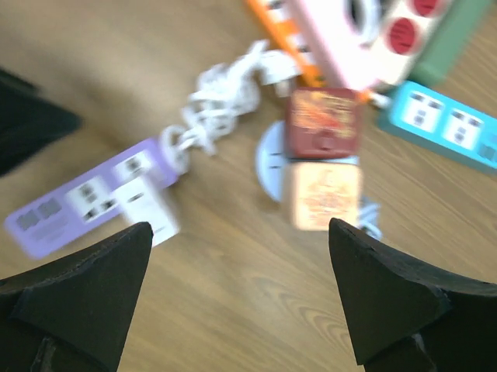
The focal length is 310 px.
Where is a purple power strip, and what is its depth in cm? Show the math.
Location: (59, 217)
Opposite edges: (17, 240), (163, 160)
Size in pixels = √((163 − 17)² + (240 − 160)²) = 166 px
Physical size ≈ 15.1 cm
Depth = focal length × physical size ÷ size in pixels = 310 × 15.1 ÷ 166 = 28.2 cm
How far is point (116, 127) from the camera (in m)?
0.31
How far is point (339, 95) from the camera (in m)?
0.24
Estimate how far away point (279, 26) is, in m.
0.29
